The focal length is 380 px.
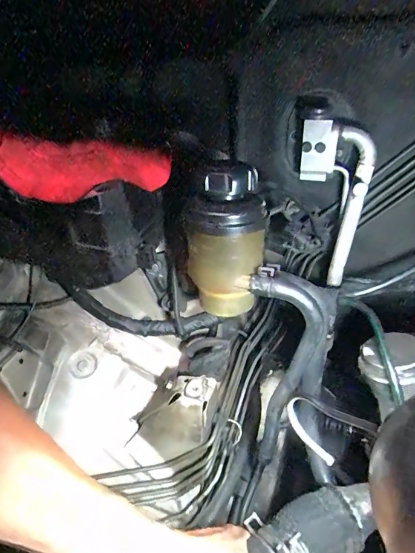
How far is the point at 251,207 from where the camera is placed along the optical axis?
1.194 feet

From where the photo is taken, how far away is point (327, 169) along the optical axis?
1.565 feet

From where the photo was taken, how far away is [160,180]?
14.15 inches

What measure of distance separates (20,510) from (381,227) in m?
0.518

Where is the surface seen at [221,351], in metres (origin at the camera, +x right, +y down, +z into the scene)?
(0.017, 0.093, 0.465)

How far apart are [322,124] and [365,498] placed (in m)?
0.420

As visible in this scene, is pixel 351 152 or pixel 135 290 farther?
pixel 135 290

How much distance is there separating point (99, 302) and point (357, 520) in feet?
1.267

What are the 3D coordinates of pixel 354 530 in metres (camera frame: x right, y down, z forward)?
(0.146, 0.251, 0.372)

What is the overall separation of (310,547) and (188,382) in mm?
200

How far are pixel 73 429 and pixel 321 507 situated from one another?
29.3 centimetres

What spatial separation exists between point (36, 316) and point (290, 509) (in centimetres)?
38.5

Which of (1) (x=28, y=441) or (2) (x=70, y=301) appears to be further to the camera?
(2) (x=70, y=301)

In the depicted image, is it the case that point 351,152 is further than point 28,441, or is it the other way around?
point 351,152

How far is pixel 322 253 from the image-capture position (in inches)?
22.01

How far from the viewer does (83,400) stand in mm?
468

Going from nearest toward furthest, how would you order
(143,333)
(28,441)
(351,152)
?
(28,441) → (351,152) → (143,333)

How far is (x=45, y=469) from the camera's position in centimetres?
29.6

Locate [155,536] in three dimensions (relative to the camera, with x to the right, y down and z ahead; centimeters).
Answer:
(-4.7, 23.5, 33.9)

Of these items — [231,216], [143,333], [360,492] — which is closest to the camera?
[231,216]

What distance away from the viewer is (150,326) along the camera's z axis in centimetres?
50.2

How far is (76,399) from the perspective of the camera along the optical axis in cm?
46.6

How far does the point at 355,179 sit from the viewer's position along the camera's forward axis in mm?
463
